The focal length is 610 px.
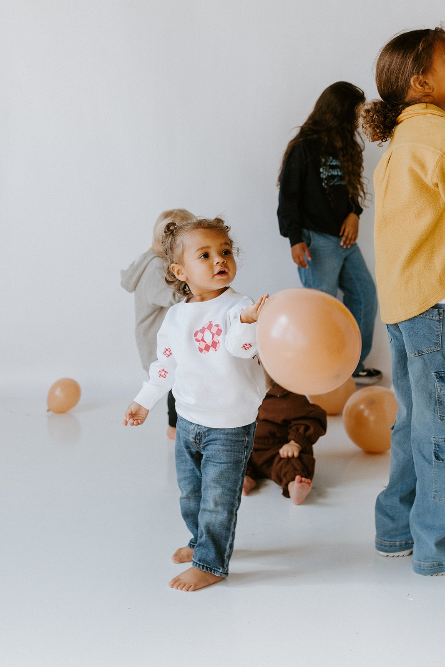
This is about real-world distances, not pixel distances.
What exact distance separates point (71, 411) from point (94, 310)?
0.62m

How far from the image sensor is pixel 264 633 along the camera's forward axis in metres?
1.26

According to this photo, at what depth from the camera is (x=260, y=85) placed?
3.19 m

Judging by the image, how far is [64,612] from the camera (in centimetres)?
136

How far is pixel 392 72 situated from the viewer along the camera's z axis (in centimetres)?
142

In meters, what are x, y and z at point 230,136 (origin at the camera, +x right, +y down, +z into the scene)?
(0.04, -1.04, 3.24)

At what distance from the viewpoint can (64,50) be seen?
10.5 feet

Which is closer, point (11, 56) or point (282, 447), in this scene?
point (282, 447)

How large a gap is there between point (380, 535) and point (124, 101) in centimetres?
259

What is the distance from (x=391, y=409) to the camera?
7.49 feet

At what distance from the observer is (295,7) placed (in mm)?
3115

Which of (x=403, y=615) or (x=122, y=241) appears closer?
(x=403, y=615)

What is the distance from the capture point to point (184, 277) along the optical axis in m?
1.48

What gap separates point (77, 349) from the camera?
11.4 ft

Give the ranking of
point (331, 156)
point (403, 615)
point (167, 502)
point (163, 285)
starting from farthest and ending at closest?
point (331, 156)
point (163, 285)
point (167, 502)
point (403, 615)

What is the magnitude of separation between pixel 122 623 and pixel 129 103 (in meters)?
2.68

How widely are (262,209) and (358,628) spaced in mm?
2395

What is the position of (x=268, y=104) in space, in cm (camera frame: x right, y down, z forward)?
(24, -120, 320)

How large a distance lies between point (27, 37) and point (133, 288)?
160 cm

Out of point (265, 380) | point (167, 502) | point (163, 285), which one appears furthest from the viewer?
point (163, 285)

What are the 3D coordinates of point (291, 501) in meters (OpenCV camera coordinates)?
(0.22, 0.53, 1.93)

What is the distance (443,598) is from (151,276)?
1595mm
